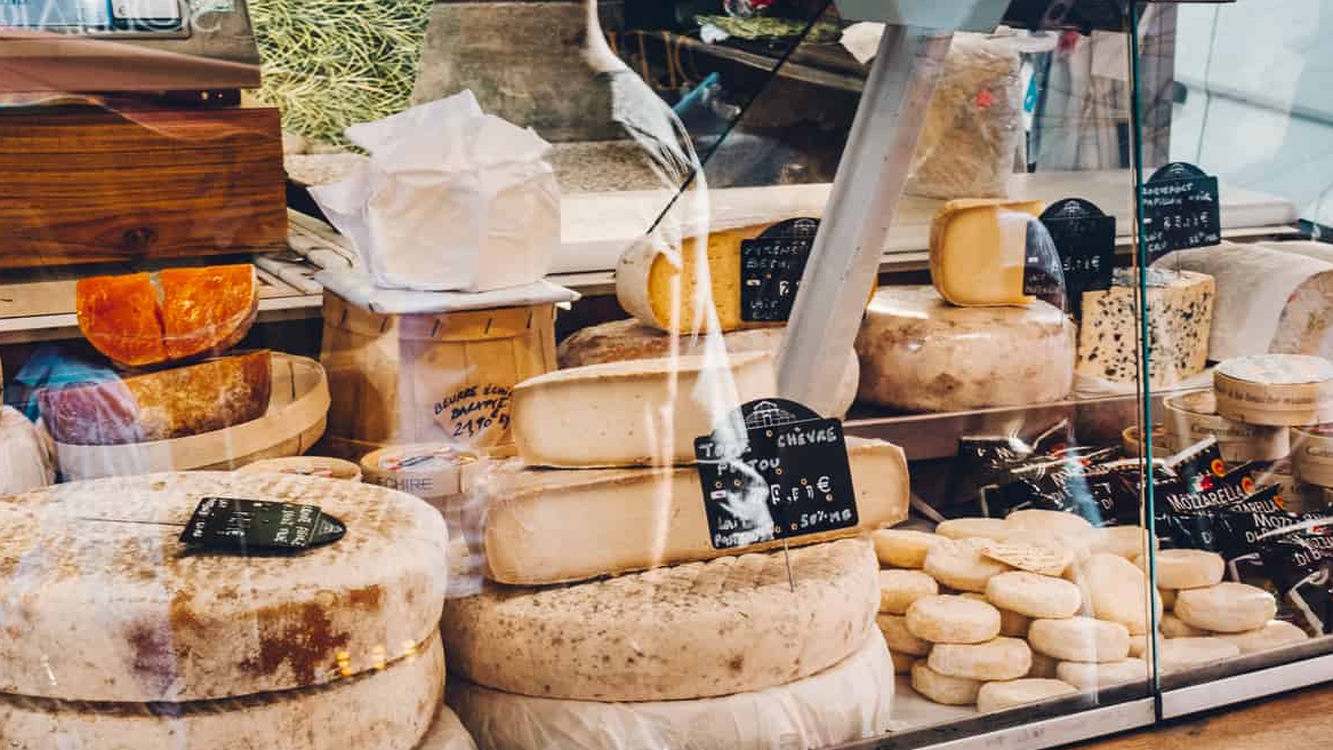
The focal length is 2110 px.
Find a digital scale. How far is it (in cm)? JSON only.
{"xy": [30, 101], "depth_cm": 139.7}
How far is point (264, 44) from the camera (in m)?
1.483
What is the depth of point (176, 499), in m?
1.480
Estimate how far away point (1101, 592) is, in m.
1.769
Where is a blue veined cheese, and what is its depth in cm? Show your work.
Position in the image: (1130, 324)
Edge pixels: (1076, 364), (1213, 297)
Size in the image = sqrt((1213 - 1076)^2 + (364 - 297)^2) = 153 px
True size: about 14.2 cm
Depth = focal length * true size / size in the image = 2110 * 14.2 / 153 = 195.8 cm
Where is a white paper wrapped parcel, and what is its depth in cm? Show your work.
Position in the image: (449, 199)
Edge pixels: (308, 190), (556, 214)
Size in the image = sqrt((556 - 308)^2 + (214 - 190)^2) = 249 px
True size: about 18.5 cm
Depth = focal length * true size / size in the image = 2110 * 18.5 / 249 = 156.8 cm
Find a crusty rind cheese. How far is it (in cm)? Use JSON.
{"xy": [168, 597], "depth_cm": 136.5}
